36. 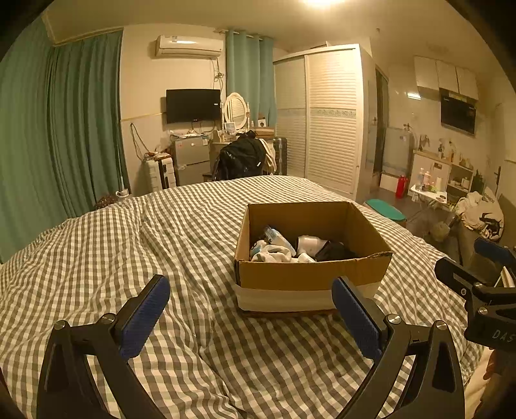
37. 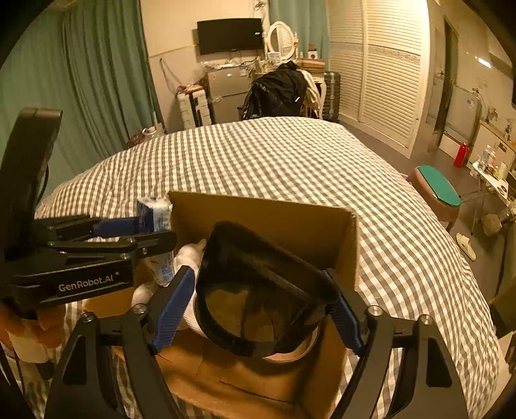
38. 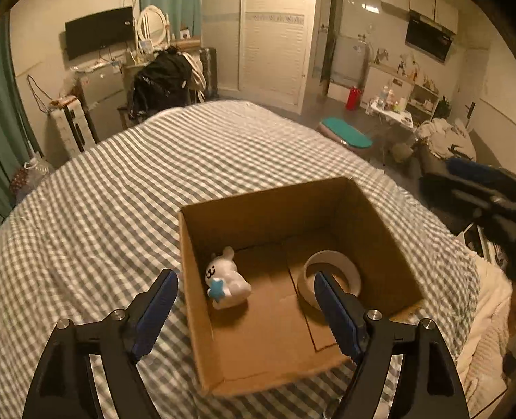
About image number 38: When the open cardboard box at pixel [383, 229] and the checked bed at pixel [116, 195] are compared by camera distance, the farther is the checked bed.
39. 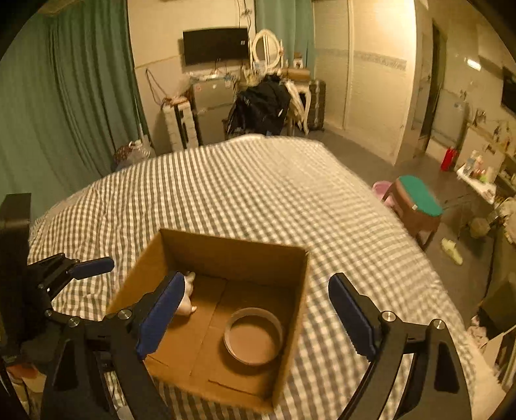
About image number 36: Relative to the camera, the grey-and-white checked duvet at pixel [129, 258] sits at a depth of 0.33 meters.
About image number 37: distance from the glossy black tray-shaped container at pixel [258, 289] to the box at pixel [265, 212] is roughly 0.12 meters
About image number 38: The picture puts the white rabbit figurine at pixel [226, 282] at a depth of 0.22 meters.
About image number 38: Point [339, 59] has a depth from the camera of 2.42 meters.
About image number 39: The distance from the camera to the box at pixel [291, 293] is 0.30 meters.
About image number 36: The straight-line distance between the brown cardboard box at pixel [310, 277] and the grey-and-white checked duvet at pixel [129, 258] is 0.32 meters.
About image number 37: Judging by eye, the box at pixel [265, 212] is 0.21 meters from the camera.
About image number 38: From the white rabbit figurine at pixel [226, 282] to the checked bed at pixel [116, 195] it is 0.28 meters.
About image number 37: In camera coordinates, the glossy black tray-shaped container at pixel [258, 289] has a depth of 0.09 meters.
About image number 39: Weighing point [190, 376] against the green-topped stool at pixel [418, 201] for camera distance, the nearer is point [190, 376].
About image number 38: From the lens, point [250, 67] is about 2.11 meters away.
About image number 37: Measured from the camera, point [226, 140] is 0.54 meters away.
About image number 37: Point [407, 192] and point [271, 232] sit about 0.36 meters from each other.
